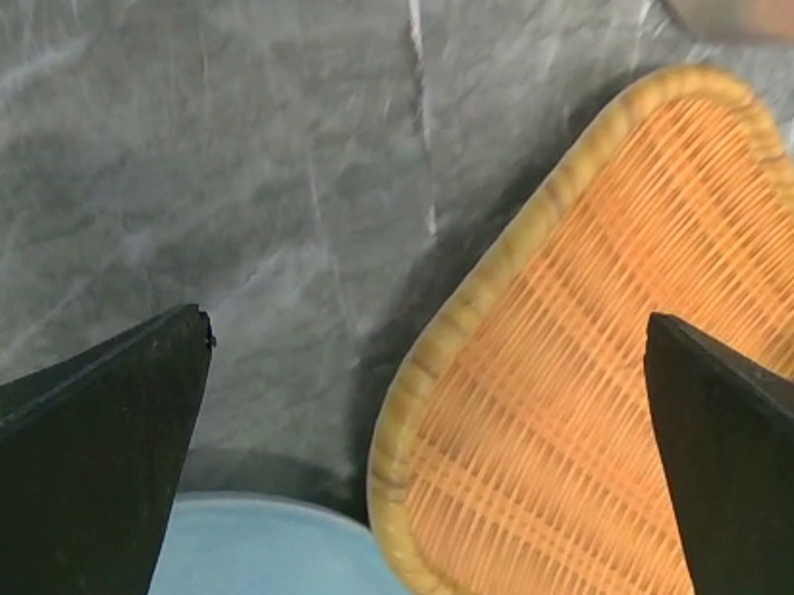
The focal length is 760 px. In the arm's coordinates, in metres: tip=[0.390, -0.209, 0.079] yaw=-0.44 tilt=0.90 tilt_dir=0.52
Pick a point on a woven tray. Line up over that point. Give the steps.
Woven tray: pixel (521, 511)
Where the gripper would land: (295, 268)
Offset right in the picture ≈ 0.071 m
Offset up in the picture ≈ -0.088 m
Picture right, in the arm's axes = (cos(yaw), sin(yaw)) = (cos(-0.44), sin(-0.44)) = (0.905, -0.426)
Picture up, in the arm's axes = (-sin(yaw), cos(yaw)) = (0.426, 0.905)
Move = offset right × picture right + offset up × picture up = 0.071 × (0.905, -0.426) + (-0.088) × (0.426, 0.905) = (0.027, -0.110) m
New position = tip + move = (0.390, -0.209) + (0.027, -0.110) = (0.417, -0.319) m
Distance to move = √(0.027² + (-0.110)²) = 0.113 m
Already lined up (within 0.02 m)? 0.113 ≥ 0.02, so no
